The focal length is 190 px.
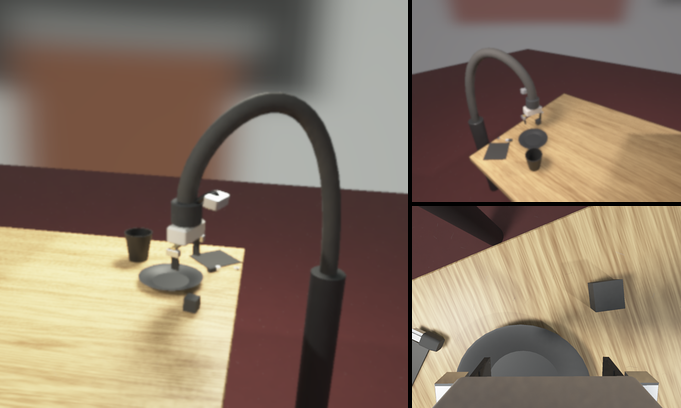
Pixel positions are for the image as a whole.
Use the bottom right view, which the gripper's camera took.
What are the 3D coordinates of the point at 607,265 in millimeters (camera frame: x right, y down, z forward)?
(69, -47, 218)

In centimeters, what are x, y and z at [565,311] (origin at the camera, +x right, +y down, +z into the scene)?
(2.2, 0.6, 22.8)

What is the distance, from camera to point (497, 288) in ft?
0.743

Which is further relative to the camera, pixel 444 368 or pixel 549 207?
pixel 549 207

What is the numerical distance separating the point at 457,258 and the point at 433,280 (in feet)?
2.545

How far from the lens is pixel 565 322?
22.9cm

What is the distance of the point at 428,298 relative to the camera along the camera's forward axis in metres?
0.232

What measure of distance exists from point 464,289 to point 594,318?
0.517 feet

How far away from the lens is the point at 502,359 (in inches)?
9.25

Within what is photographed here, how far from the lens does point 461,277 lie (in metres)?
0.226

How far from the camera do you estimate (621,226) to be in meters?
0.212

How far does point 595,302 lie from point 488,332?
12.1 cm

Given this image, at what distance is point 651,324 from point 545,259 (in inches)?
5.75

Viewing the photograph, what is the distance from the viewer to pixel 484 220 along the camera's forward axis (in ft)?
2.127

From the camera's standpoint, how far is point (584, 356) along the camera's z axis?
23.5 cm

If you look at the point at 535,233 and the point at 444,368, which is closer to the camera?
the point at 535,233

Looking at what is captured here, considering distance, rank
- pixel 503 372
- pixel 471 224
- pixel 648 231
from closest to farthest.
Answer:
pixel 648 231, pixel 503 372, pixel 471 224
